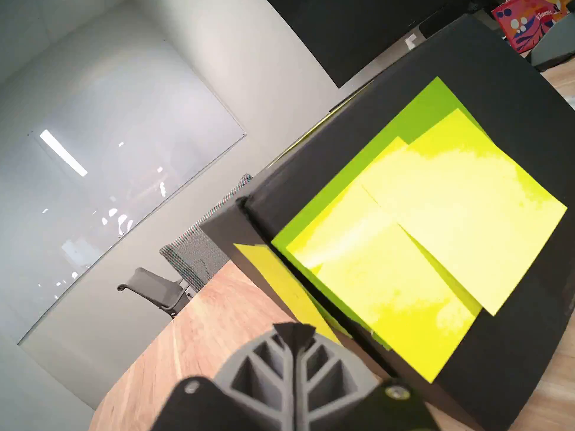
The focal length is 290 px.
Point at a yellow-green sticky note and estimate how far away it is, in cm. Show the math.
Pixel: (463, 199)
Opposite edges: (408, 144), (531, 263)
Size in pixels = sqrt((531 - 408)**2 + (263 - 144)**2) = 171 px
Physical size ~ 7.6 cm
Distance = focal length * physical size / size in pixels = 290 * 7.6 / 171 = 12.9 cm
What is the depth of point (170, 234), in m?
2.506
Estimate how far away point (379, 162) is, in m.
0.126
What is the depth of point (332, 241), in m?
0.116
